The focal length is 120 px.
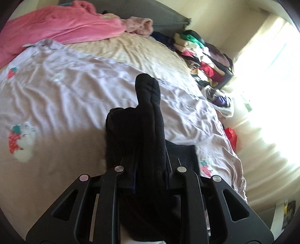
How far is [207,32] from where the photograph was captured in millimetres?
1571

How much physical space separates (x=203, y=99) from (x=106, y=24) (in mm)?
847

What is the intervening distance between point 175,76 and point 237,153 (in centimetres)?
141.1

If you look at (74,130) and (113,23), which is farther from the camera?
(113,23)

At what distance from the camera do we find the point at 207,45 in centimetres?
132.6

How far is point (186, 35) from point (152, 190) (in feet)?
5.936

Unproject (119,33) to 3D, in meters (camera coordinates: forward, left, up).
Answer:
(0.715, 0.248, 0.691)

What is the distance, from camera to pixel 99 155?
0.220 meters

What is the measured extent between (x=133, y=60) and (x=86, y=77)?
0.374 meters

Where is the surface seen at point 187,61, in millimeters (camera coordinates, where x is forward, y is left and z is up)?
(1326, -497, 775)

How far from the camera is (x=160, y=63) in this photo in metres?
0.763

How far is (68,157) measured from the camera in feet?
0.595

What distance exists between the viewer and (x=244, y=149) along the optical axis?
1.161m

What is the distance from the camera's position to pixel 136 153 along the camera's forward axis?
9.5cm

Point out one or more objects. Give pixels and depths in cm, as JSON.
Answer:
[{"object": "bed", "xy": [56, 90], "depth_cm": 22.7}]

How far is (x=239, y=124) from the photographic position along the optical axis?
4.200 ft

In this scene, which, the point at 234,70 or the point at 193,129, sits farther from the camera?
the point at 234,70

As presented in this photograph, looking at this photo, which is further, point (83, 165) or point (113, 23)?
point (113, 23)
